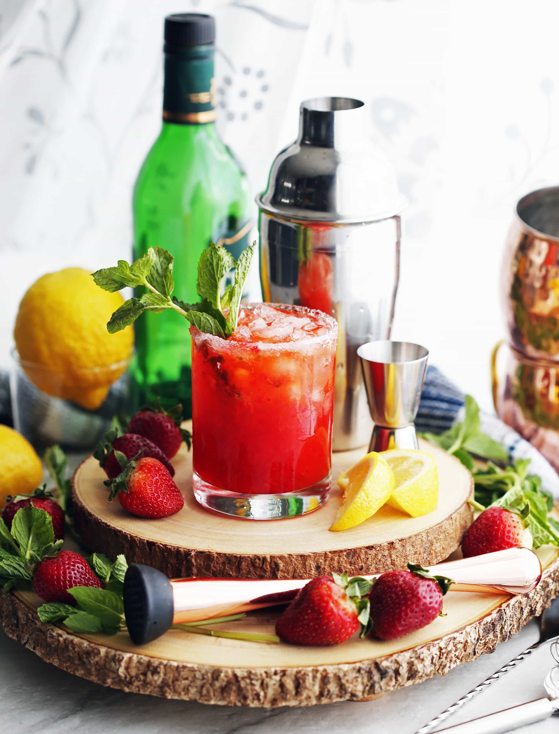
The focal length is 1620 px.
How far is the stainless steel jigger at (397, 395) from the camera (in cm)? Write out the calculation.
Edge pixels: (390, 340), (399, 449)
True size ≈ 6.4 cm
Apparent size = √((399 − 390)² + (449 − 340)²) = 109 px
Distance from the camera = focal length × true size / apparent size = 1620 × 6.4 / 109 = 95.1 cm
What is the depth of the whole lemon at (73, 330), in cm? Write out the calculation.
Edge pixels: (78, 267), (79, 405)
True size ≈ 9.0 cm
Apparent size = √((79 − 78)² + (405 − 267)²) = 138 px
Distance from the camera = focal length × true size / apparent size = 1620 × 9.0 / 138 = 105.7 cm
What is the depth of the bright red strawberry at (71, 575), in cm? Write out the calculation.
Edge pixels: (38, 595), (88, 564)
True size ≈ 3.1 cm
Apparent size = √((88 − 38)² + (595 − 564)²) = 59 px
Distance from the camera = focal length × true size / apparent size = 1620 × 3.1 / 59 = 85.1 cm
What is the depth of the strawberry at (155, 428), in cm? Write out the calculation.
Edge pixels: (126, 431), (189, 431)
True size ≈ 3.8 cm
Apparent size = 189 − 126 = 63 px
Distance from the camera = focal length × true size / apparent size = 1620 × 3.8 / 63 = 97.7 cm
